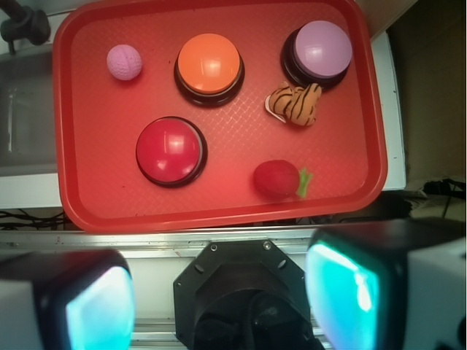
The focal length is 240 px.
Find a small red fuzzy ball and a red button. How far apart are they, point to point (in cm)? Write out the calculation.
Small red fuzzy ball: pixel (276, 179), depth ≈ 26.3 cm
Red button: pixel (169, 151), depth ≈ 27.1 cm
Offset in the image plane ≈ 12.3 cm
Depth offset = 27.1 − 26.3 = 0.8 cm
Total distance = √(offset in the image plane² + depth offset²) = √(12.3² + 0.8²) = 12.3 cm
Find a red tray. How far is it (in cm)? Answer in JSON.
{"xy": [95, 183], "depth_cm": 30.1}
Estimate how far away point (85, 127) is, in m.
0.30
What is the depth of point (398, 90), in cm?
32.1
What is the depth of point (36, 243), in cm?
29.6
